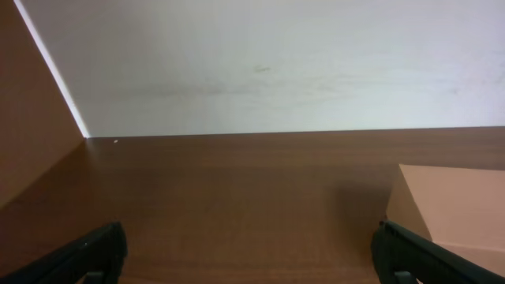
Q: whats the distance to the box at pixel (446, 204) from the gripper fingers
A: 30.8 cm
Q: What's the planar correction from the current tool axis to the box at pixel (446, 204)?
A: 22.7 cm right; 12.5 cm down
